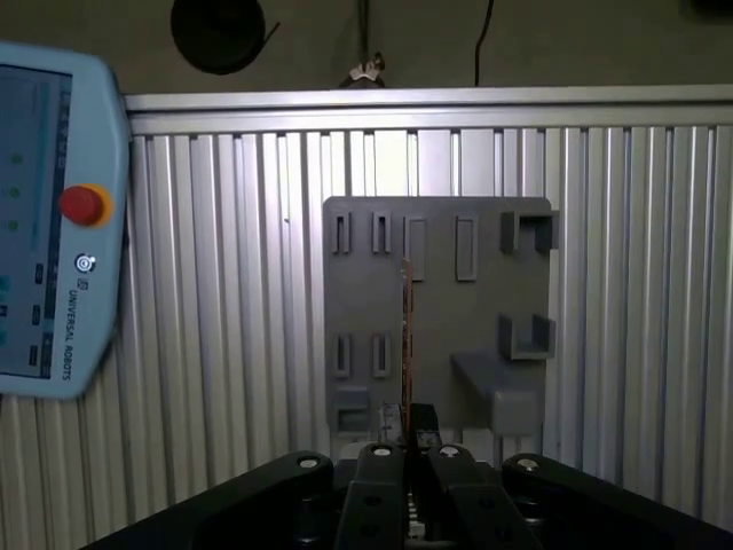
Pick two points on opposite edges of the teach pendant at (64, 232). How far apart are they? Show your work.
Real size ≈ 29.2 cm
Edge pixels: (64, 50), (64, 399)
Size in pixels = 399 - 50 = 349 px
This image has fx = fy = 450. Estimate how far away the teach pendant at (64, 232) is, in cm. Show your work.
Depth = focal length * real size / size in pixels = 450 * 29.2 / 349 = 37.7 cm
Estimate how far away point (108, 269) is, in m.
0.38
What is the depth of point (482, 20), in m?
1.18
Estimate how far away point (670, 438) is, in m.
0.43
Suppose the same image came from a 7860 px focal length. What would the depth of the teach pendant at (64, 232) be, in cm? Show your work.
Depth = focal length * real size / size in pixels = 7860 * 29.2 / 349 = 657.6 cm
